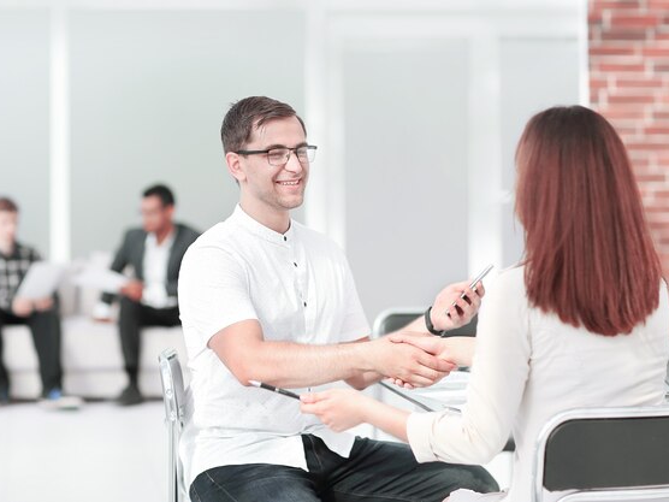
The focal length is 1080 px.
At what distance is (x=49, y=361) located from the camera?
21.0ft

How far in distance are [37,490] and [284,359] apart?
2.63 meters

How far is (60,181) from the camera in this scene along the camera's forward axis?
7.80 metres

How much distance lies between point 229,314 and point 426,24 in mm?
5507

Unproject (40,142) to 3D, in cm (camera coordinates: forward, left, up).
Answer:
(782, 213, 78)

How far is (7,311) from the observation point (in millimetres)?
6606

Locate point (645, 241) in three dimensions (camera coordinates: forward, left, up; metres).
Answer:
(1.62, -0.47, 0.01)

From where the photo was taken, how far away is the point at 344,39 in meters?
7.27

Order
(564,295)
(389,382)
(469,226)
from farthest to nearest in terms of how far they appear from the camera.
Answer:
1. (469,226)
2. (389,382)
3. (564,295)

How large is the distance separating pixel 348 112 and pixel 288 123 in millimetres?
5124

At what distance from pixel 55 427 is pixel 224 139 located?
380 centimetres

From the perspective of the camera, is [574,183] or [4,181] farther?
[4,181]

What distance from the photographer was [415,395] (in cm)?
224

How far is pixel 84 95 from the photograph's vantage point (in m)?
7.85

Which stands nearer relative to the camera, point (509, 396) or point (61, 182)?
point (509, 396)

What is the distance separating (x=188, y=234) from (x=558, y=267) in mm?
5357

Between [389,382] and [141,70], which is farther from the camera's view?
[141,70]

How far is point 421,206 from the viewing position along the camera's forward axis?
292 inches

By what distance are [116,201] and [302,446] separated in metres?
5.98

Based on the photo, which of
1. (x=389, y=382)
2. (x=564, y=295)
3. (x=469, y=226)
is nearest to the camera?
(x=564, y=295)

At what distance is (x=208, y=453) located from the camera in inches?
84.0

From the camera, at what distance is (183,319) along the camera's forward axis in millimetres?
2211

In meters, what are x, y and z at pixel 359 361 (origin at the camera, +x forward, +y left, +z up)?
(2.04, -0.05, -0.21)
